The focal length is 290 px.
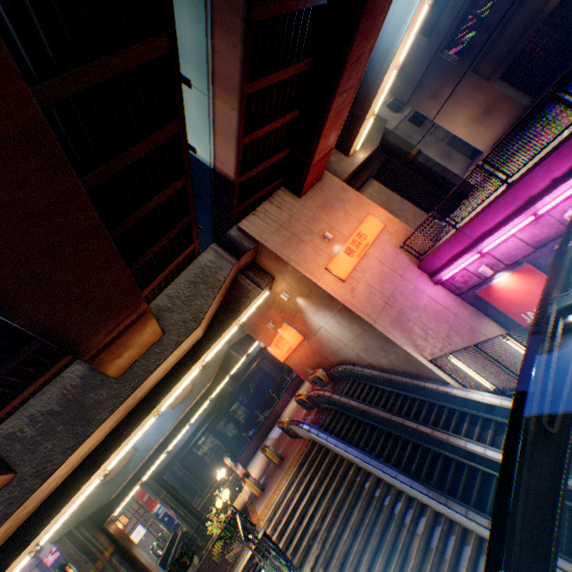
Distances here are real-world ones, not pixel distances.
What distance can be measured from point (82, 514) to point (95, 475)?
13.4m

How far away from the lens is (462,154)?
35.5m

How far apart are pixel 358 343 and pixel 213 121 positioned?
11.2 m

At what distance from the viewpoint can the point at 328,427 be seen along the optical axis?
14.4 meters

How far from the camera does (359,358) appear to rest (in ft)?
49.3

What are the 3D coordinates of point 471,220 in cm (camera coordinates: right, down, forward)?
(722, -256, 1113)

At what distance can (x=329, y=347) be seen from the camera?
639 inches

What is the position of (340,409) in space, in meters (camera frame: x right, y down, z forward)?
(2.79, 6.29, 14.54)

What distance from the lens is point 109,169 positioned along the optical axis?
6.13 meters

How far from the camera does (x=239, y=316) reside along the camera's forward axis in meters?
13.2

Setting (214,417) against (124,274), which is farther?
(214,417)

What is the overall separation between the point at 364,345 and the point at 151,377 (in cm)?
931

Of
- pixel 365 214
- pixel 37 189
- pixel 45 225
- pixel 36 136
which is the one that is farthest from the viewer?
pixel 365 214

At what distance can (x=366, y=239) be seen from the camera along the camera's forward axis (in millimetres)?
14266

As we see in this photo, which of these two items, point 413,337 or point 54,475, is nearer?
point 54,475

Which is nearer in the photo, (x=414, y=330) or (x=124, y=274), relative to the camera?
(x=124, y=274)

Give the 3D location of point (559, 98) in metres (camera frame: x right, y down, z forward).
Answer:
(7.52, -5.16, 7.88)

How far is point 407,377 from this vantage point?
43.0 feet

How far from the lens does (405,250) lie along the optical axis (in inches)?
567

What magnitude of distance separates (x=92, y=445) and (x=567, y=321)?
502 inches

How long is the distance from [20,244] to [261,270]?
1061cm

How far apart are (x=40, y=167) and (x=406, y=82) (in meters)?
32.3

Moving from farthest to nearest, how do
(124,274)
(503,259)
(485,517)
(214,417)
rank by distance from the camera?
(214,417)
(503,259)
(485,517)
(124,274)
